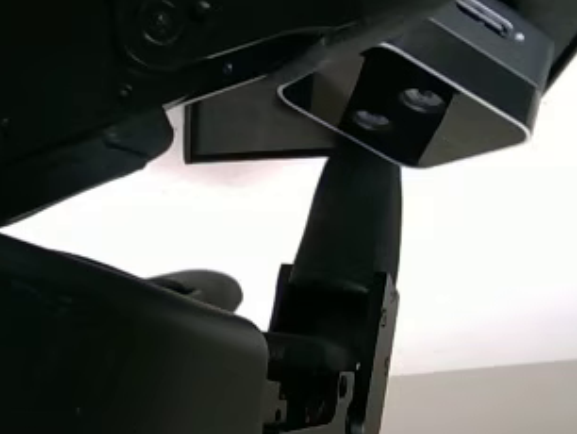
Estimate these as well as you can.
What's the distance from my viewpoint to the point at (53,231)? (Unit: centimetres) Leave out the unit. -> 30.2
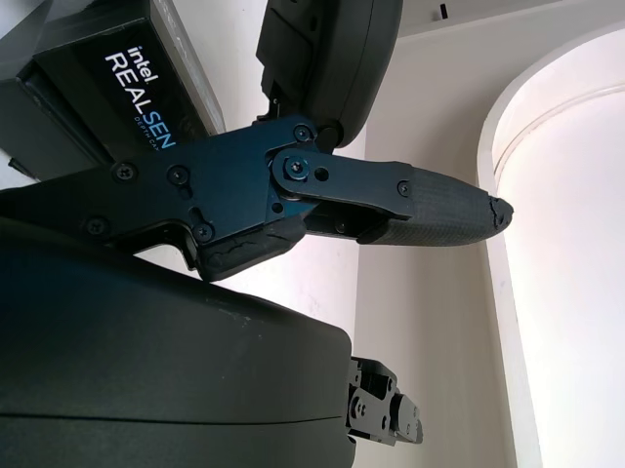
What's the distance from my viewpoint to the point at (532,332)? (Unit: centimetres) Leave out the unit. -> 60.6
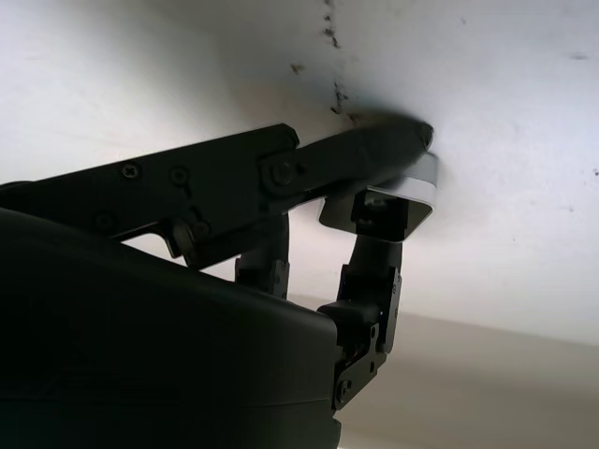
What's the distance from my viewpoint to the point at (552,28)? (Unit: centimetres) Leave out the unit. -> 8.9
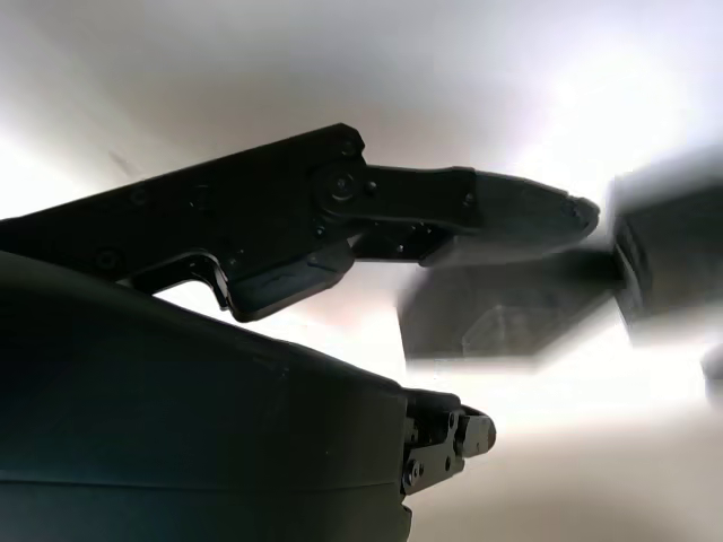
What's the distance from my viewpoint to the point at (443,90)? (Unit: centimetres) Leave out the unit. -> 14.6
